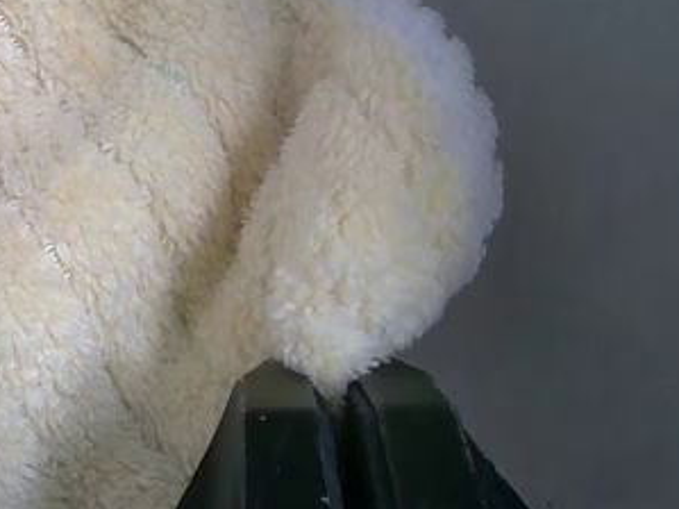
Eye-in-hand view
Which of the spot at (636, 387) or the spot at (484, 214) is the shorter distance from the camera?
the spot at (484, 214)
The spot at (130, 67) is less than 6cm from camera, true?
no
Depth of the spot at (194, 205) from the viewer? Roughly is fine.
around 10cm
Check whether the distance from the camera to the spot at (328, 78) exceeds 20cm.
no
